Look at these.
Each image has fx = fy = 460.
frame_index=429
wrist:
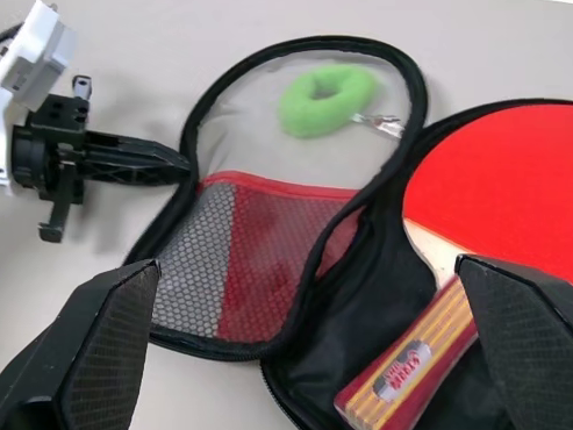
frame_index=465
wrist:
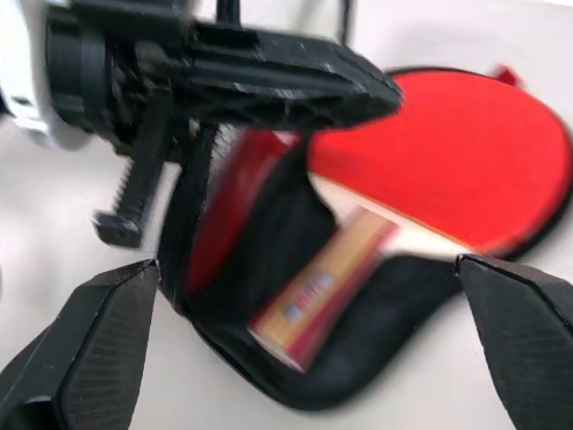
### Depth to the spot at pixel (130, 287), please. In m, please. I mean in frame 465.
0.084 m.

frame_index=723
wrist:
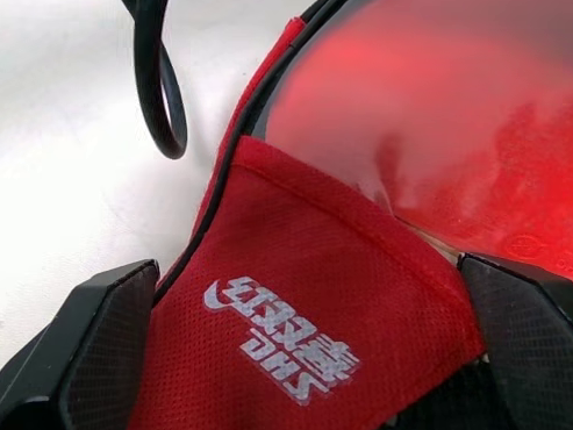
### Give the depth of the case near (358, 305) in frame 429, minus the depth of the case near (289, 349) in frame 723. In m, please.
0.147 m.

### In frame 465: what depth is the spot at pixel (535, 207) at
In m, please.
0.270 m.

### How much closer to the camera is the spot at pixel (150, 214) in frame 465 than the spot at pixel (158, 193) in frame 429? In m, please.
0.188 m.

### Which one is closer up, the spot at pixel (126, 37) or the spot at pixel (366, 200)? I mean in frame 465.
The spot at pixel (126, 37).

